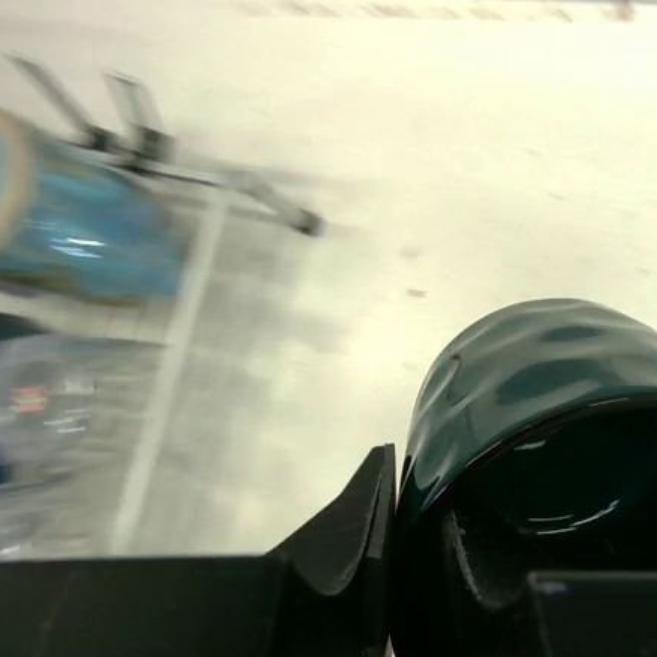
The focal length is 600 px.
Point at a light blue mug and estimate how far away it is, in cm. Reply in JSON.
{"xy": [24, 211], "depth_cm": 27.8}
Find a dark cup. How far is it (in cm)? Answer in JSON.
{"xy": [611, 452], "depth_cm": 18.0}
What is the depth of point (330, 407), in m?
0.393
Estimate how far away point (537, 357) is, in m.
0.130
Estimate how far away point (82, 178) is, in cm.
30.5
